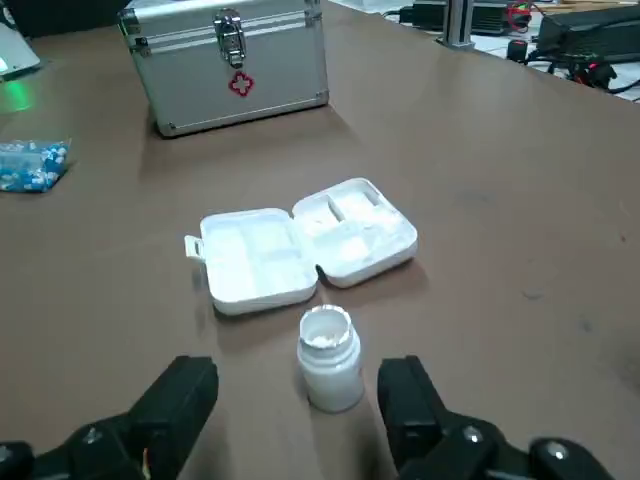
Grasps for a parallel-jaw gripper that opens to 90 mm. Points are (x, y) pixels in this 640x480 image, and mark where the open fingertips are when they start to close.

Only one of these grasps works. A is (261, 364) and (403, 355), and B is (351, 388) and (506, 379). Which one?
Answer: A

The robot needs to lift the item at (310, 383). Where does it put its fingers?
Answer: [[281, 374], [381, 358]]

